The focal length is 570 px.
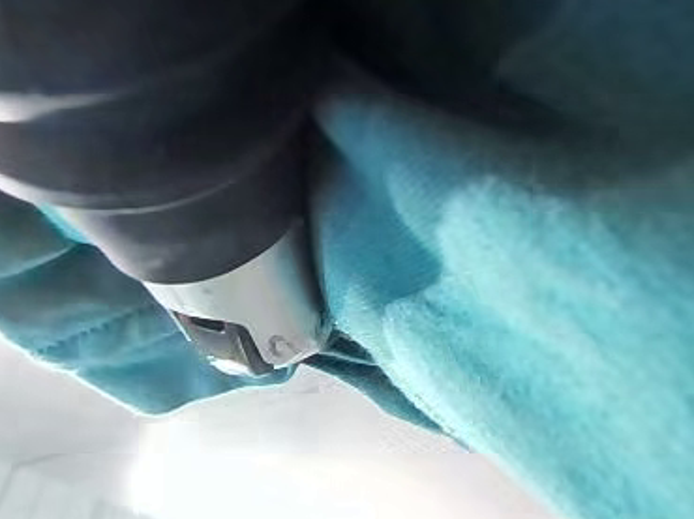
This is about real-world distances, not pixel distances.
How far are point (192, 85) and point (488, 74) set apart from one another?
30mm

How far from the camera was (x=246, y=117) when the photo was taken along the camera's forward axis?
6.1 cm

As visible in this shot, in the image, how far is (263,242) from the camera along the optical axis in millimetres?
72

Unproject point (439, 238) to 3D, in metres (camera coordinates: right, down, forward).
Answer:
(0.010, -0.002, 0.061)

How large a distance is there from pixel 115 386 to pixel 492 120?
111 millimetres

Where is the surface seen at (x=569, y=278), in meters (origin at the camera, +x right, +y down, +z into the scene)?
(0.020, 0.002, 0.049)

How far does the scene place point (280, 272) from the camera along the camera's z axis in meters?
0.08

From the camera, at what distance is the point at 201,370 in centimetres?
13.2

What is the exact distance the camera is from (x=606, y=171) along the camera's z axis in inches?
1.82

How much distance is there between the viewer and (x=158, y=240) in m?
0.07

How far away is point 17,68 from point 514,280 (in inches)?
1.90

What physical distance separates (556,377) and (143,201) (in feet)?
0.16

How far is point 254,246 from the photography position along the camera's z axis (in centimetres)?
7.1

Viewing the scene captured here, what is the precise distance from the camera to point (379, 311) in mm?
73

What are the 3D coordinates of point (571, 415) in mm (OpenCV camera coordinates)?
(22, 15, 57)

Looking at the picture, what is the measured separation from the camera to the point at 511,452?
2.55 inches

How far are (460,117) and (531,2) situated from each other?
0.043ft
